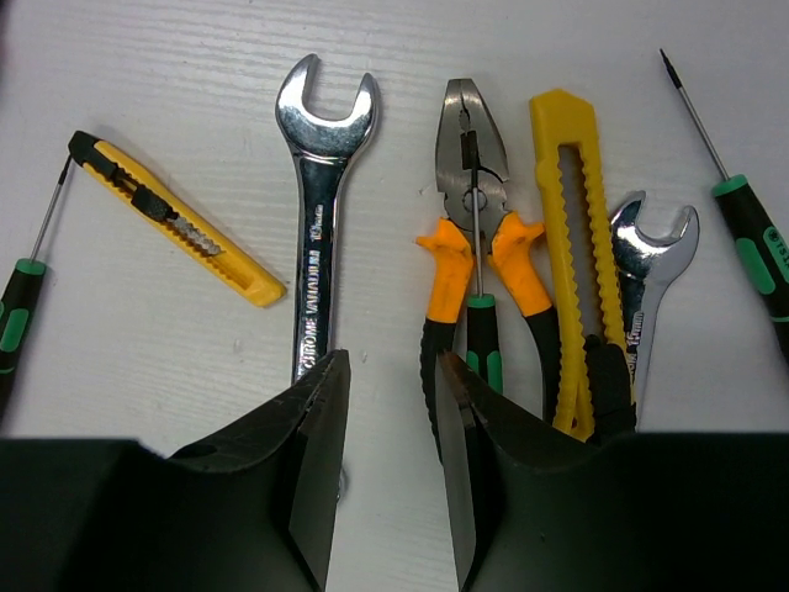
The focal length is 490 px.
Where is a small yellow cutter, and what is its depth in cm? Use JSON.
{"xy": [173, 220], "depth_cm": 19.0}
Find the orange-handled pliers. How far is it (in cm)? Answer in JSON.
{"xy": [518, 265], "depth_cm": 16.9}
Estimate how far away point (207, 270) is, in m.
0.196
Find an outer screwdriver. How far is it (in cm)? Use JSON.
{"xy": [746, 234], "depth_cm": 15.8}
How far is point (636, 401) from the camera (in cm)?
17.7
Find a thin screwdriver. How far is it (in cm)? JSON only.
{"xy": [478, 308], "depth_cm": 17.3}
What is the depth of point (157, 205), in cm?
18.6
